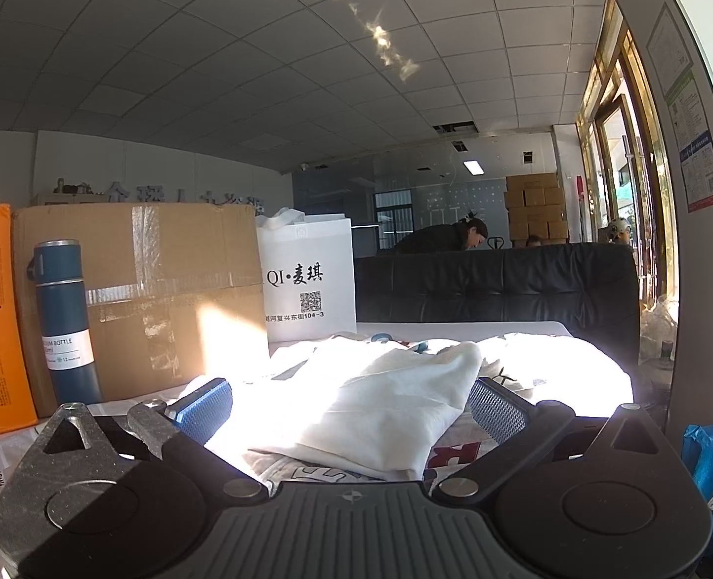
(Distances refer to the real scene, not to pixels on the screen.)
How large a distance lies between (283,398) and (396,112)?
13.601ft

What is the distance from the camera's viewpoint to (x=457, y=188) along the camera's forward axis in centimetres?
530.6

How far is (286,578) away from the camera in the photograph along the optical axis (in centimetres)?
3.7

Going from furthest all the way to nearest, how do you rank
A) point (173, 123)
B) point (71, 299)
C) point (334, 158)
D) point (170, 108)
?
point (334, 158) > point (173, 123) > point (170, 108) > point (71, 299)

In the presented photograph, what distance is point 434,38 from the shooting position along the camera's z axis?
7.573ft

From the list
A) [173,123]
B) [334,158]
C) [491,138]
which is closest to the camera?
[173,123]

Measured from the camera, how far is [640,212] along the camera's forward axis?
2371mm

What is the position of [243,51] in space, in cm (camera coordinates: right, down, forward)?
(-84.8, -180.9, 228.7)

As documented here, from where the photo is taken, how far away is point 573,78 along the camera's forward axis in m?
2.693

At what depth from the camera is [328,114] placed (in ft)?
12.452

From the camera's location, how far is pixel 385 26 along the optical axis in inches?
84.94

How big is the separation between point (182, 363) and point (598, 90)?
3.838 m

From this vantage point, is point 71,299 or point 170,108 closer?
point 71,299

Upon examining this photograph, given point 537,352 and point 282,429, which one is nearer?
point 282,429

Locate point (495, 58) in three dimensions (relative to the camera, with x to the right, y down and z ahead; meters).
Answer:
(1.199, -1.978, 2.555)

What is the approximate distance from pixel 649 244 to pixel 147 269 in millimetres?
3221

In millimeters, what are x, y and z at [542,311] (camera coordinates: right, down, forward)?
(760, 90, 1372)

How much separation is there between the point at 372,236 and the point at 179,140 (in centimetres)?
309.6

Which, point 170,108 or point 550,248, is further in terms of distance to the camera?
point 170,108

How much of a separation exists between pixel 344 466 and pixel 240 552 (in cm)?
21.1

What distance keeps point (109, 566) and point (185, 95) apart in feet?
11.946

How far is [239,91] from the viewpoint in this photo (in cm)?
295.1

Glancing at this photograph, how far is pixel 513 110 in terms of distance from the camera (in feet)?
12.131
